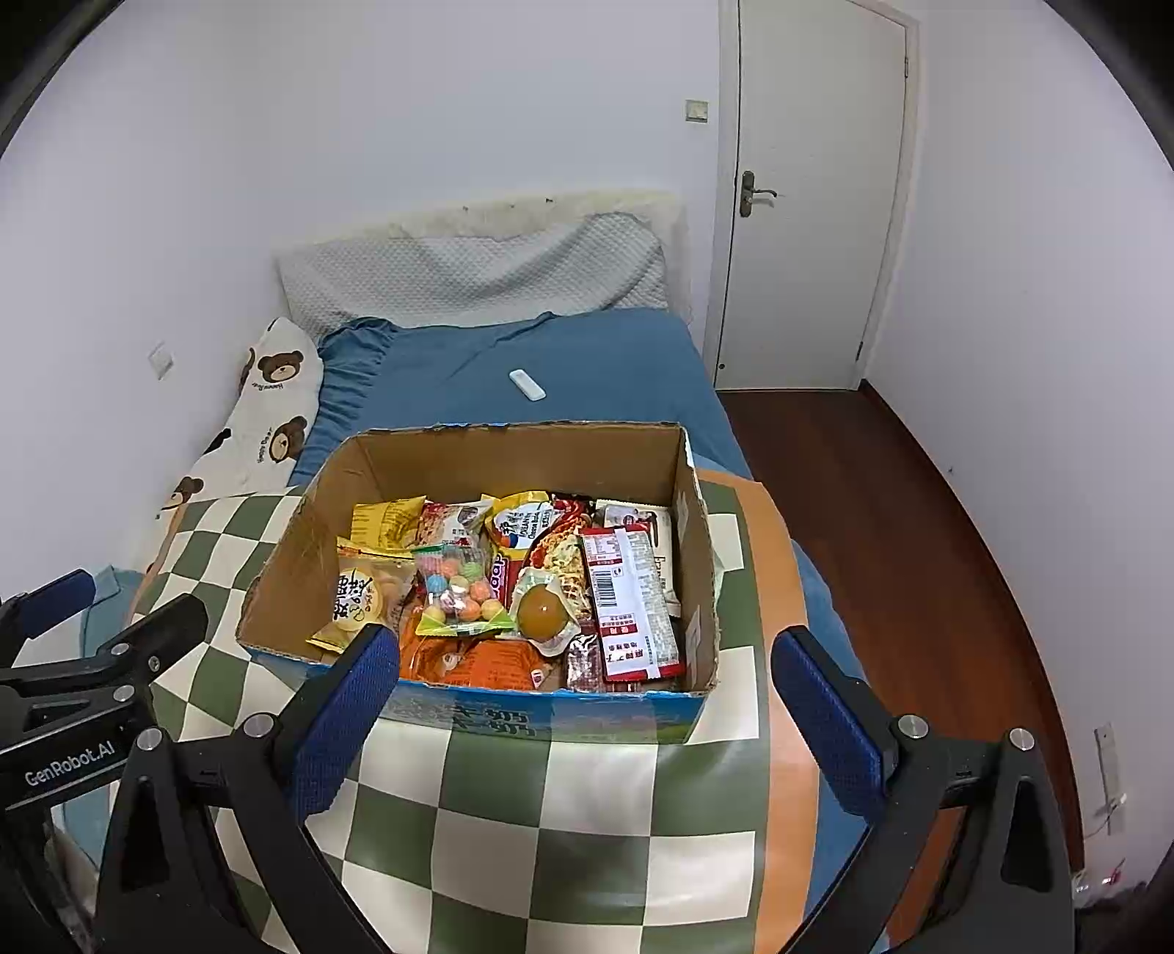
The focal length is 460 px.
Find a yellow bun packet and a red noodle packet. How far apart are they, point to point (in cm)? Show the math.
Yellow bun packet: pixel (360, 595), depth ≈ 33.1 cm
Red noodle packet: pixel (632, 602), depth ≈ 33.4 cm
Difference across the image ≈ 21.6 cm
Depth difference = 33.4 − 33.1 = 0.3 cm
Distance = √(difference across the image² + depth difference²) = √(21.6² + 0.3²) = 21.6 cm
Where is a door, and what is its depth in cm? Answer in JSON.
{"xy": [808, 191], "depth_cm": 126.1}
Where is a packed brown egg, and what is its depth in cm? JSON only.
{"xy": [544, 613], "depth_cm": 32.3}
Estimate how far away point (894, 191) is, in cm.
120.0
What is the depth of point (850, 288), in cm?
156.2
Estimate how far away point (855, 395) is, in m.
1.918
